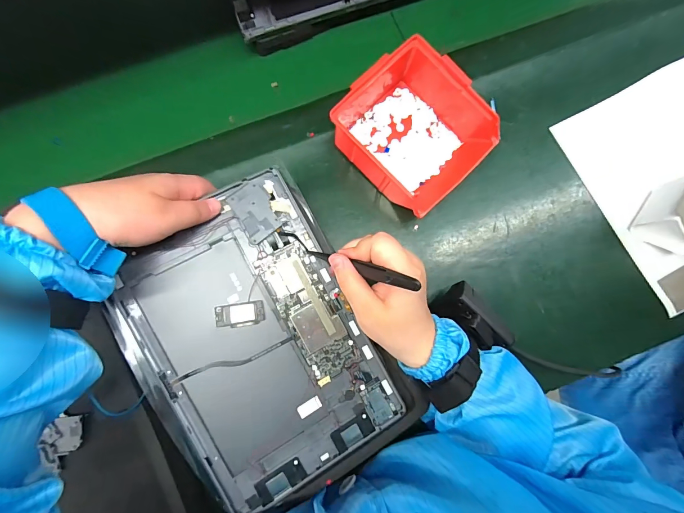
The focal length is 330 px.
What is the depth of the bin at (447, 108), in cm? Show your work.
Opposite edges: (363, 73), (467, 176)
True size ≈ 15.1 cm
Apparent size = √((467 − 363)² + (176 − 73)²) = 146 px
Depth = focal length × true size / apparent size = 330 × 15.1 / 146 = 34.1 cm
